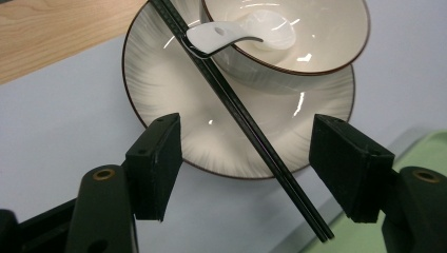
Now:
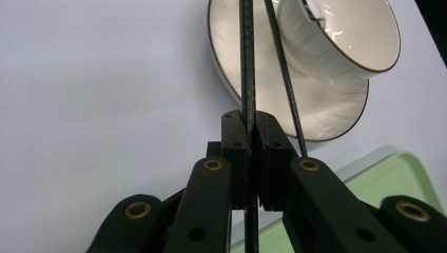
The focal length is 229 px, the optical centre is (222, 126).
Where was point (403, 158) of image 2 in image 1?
[440, 139]
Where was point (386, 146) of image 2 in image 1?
[410, 129]
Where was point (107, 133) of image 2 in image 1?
hidden
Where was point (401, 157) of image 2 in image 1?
[436, 138]
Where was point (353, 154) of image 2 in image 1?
hidden
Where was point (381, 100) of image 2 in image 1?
[387, 73]
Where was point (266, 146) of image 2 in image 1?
on the gripper
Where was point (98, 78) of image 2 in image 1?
[37, 181]
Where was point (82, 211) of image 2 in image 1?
out of view
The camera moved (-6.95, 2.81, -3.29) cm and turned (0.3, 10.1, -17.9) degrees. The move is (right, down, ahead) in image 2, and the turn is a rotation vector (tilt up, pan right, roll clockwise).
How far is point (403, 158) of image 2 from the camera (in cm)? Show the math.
Match in image 1: (440, 139)
Lens distortion: small
With the camera's turn undone = (440, 139) rotated by (-0.3, -10.1, 17.9) degrees = (362, 191)
Parallax in x = 362 - 403 = -41 px
Pixels from centre = 362 - 222 = 140 px
Depth = (focal length * move right - pixels from centre * move ahead) / parallax = (229 * (-6.95) - 140 * (-3.29)) / (-41) = (-1591.55 - (-460.6)) / (-41) = -1130.95 / (-41) = 27.6 cm
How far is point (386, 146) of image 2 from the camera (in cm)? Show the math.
Match in image 1: (410, 129)
Lens distortion: small
With the camera's turn undone = (410, 129) rotated by (-0.3, -10.1, 17.9) degrees = (342, 175)
Parallax in x = 342 - 386 = -44 px
Pixels from centre = 342 - 222 = 120 px
Depth = (focal length * move right - pixels from centre * move ahead) / parallax = (229 * (-6.95) - 120 * (-3.29)) / (-44) = (-1591.55 - (-394.8)) / (-44) = -1196.75 / (-44) = 27.2 cm
